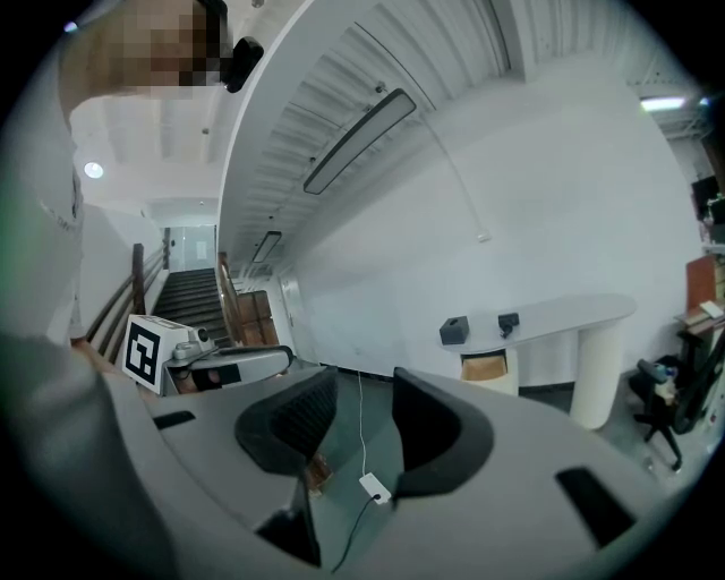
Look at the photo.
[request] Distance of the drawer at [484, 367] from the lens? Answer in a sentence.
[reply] The distance between the lens and the drawer at [484, 367] is 0.768 metres.
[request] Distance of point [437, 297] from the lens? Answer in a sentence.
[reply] The distance between the lens and point [437, 297] is 1.391 metres.
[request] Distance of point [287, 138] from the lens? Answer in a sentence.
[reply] The distance between the lens and point [287, 138] is 1.141 metres.
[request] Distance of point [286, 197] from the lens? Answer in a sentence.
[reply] The distance between the lens and point [286, 197] is 1.974 metres.
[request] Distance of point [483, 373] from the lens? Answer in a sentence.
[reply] The distance between the lens and point [483, 373] is 0.772 metres.
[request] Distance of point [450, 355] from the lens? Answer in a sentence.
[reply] The distance between the lens and point [450, 355] is 1.365 metres.
